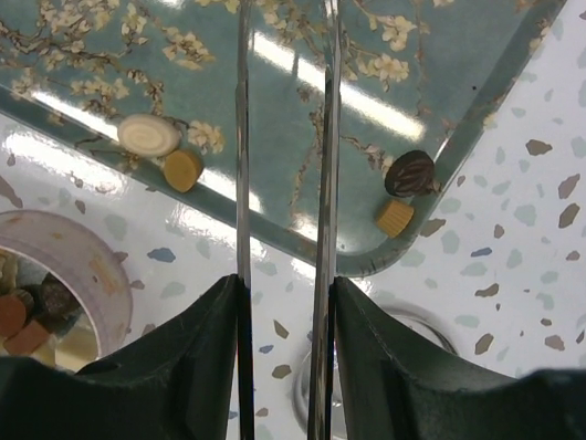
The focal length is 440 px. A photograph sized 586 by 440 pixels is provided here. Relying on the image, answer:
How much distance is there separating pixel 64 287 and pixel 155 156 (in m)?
0.109

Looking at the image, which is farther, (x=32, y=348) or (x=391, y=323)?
(x=32, y=348)

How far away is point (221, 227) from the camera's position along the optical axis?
1.019 ft

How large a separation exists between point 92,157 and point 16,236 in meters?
0.064

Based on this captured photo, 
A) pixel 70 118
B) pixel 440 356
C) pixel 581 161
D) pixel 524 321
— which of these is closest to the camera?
pixel 440 356

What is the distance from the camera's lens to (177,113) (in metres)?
0.282

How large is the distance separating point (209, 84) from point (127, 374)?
0.790 ft

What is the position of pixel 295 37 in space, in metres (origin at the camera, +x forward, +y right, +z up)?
(0.274, 0.002, 0.114)

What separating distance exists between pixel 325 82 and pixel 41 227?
20.2 cm

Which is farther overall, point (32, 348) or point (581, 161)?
point (581, 161)

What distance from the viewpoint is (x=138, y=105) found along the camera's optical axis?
0.918 feet

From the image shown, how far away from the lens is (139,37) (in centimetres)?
26.8

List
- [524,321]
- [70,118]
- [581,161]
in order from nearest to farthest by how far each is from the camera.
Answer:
[70,118]
[581,161]
[524,321]

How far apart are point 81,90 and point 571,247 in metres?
0.368

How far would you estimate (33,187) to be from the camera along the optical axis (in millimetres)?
294

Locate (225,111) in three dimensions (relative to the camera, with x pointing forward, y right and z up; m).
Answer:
(0.284, -0.044, 0.070)

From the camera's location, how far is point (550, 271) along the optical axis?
13.30 inches

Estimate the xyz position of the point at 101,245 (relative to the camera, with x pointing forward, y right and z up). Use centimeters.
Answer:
(30.2, -13.4, -1.8)

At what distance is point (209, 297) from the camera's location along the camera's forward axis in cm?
11.9

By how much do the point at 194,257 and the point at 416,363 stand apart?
256mm

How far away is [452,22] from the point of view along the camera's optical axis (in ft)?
0.920

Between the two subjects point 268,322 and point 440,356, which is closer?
point 440,356

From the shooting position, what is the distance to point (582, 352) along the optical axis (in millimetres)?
360
